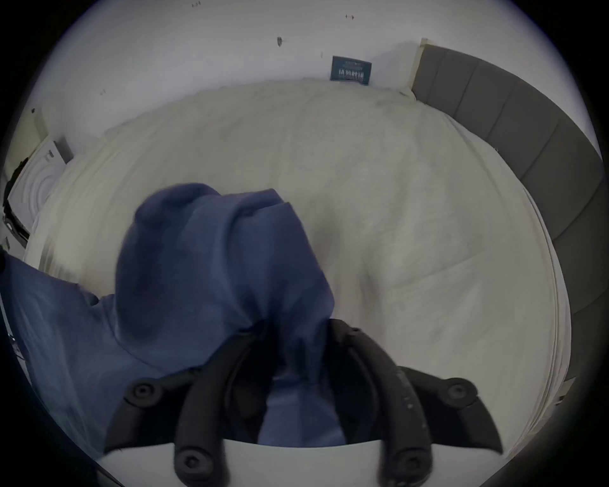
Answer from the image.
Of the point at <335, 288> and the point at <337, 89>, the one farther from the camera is the point at <337, 89>.
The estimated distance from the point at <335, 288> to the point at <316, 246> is 3.4 centimeters.
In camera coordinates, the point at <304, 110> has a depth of 25.6 centimeters.
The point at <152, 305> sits 10.2 centimeters from the camera.
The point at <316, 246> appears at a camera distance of 13.0 centimeters.
